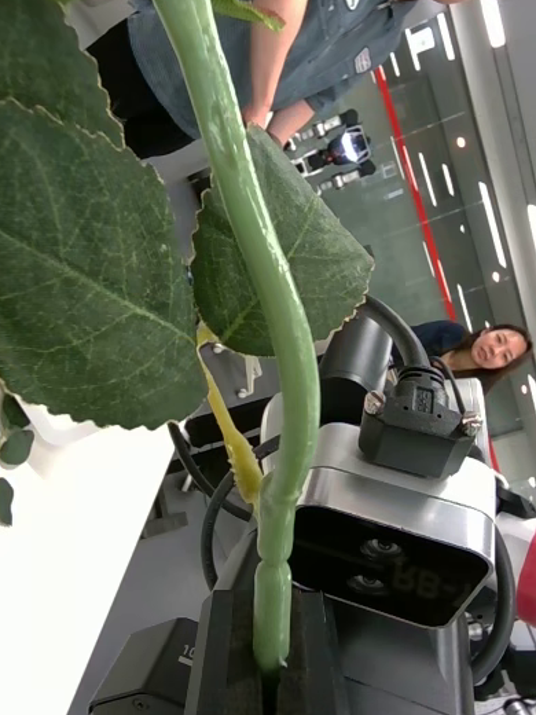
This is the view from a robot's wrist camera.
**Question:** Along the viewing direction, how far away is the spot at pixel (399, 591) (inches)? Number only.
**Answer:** 4.7

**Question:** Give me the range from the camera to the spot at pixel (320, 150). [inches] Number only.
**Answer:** 160.9

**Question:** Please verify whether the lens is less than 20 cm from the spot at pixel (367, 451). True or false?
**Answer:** true

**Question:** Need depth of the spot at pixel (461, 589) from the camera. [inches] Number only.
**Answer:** 4.4

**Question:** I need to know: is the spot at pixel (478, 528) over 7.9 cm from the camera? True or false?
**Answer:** true

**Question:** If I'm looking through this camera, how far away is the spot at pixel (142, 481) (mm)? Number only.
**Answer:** 741

